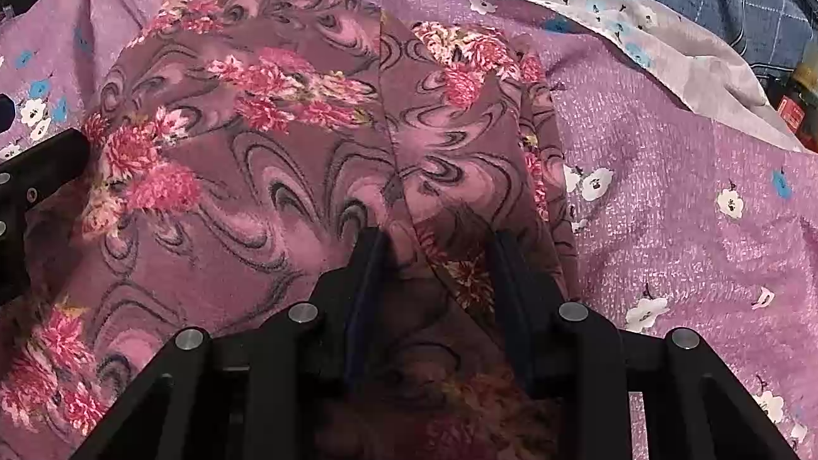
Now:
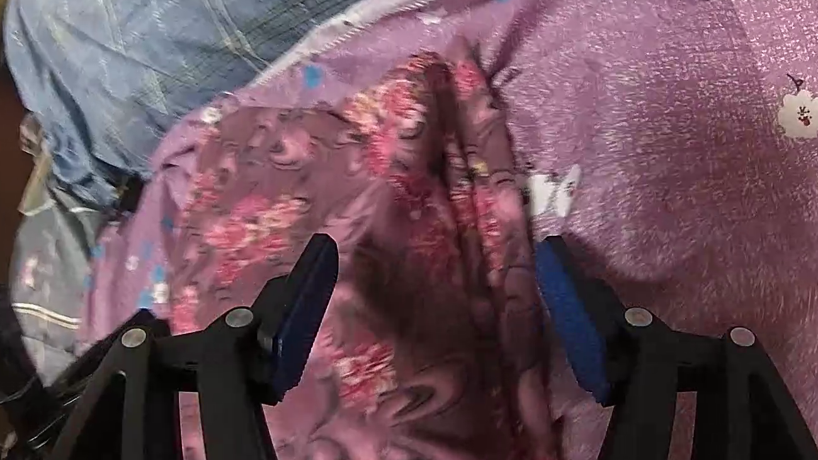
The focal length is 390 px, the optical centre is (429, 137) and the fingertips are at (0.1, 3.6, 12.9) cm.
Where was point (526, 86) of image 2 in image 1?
[569, 99]
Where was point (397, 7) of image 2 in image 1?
out of view
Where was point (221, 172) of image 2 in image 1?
[233, 7]
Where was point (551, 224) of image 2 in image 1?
[578, 202]
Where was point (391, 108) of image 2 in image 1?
[482, 54]
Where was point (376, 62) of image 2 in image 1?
[415, 10]
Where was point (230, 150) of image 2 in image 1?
out of view
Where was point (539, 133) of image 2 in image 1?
[570, 136]
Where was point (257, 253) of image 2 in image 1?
[308, 114]
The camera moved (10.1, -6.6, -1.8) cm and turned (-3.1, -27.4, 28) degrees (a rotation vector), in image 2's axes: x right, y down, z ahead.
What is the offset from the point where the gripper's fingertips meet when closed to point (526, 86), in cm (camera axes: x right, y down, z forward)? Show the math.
In image 1: (569, 99)
Lens distortion: small
With the camera's turn undone = (569, 99) rotated by (3.1, 27.4, -28) degrees = (782, -79)
Disparity in x = 782 − 526 = 256 px
Pixels from centre = 782 − 429 = 353 px
Depth = (focal length × move right − pixels from centre × move ahead) / disparity = (390 × 10.1 − 353 × (-1.8)) / 256 = (3939 − (-635.4)) / 256 = 4574.4 / 256 = 17.9 cm
Right of the camera = (x − centre x) × depth / focal length = (526 − 429) × 17.9 / 390 = 4.5 cm
Down from the camera = (y − centre y) × depth / focal length = (86 − 137) × 17.9 / 390 = -2.3 cm
From the fingertips = (right, down, depth) − fingertips = (4.5, -2.3, 17.9) − (0.1, 3.6, 12.9) = (4.4, -5.9, 5.0) cm
Between the fingers? no
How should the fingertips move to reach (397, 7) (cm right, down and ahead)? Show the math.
In image 1: out of view, so can't triangulate
Depth by eye ≈ 25.3 cm
Right of the camera ≈ -2.2 cm
Down from the camera ≈ -8.7 cm
From the fingertips = (right, down, depth) − fingertips = (-2.2, -8.7, 25.3) − (0.1, 3.6, 12.9) = (-2.3, -12.3, 12.4) cm
Between the fingers? no
